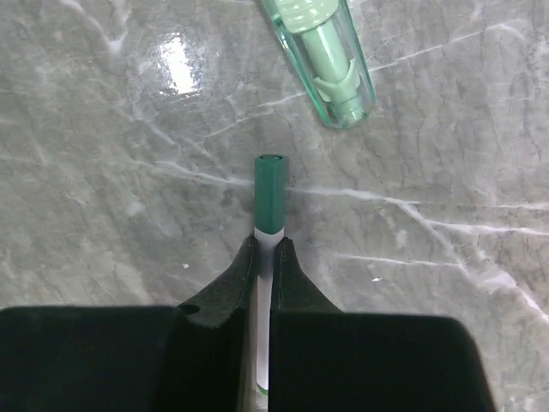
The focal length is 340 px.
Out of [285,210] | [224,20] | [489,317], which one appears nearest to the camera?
[224,20]

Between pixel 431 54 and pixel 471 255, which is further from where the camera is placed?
pixel 471 255

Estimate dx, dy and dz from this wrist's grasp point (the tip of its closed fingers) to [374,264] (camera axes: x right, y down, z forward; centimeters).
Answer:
(4.9, 1.0, 0.7)

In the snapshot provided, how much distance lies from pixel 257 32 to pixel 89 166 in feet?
0.283

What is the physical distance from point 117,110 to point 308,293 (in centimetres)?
10.3

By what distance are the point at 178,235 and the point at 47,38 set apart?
3.50 inches

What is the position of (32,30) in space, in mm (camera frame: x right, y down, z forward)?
(-90, -63, 120)

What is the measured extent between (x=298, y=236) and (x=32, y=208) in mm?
117

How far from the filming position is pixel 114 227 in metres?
0.149

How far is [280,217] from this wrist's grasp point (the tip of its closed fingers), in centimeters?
1.8

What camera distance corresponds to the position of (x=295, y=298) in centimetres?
8.3

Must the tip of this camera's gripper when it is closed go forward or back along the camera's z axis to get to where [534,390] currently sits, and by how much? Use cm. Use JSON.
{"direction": "forward", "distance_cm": 3.9}

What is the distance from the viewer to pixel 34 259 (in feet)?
0.506

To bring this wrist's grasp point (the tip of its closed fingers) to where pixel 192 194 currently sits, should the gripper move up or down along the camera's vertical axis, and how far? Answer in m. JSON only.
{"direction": "up", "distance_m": 0.023}

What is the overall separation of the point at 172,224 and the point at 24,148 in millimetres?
66

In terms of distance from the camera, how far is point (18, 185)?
0.464 ft

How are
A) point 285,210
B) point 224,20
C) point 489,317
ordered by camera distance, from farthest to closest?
point 489,317, point 285,210, point 224,20

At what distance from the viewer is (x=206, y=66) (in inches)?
4.94

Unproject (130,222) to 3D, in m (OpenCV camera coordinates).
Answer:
(-0.066, 0.008, 0.148)

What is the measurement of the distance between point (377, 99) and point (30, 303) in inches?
7.31

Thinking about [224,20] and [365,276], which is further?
[365,276]

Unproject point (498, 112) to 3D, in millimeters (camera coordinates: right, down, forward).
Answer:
(86, -36, 132)

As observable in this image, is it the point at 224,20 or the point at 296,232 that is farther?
the point at 296,232

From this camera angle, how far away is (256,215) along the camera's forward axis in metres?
0.139

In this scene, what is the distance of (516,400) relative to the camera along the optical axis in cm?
19.0

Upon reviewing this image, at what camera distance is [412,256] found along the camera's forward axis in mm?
155

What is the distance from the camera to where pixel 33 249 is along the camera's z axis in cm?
15.2
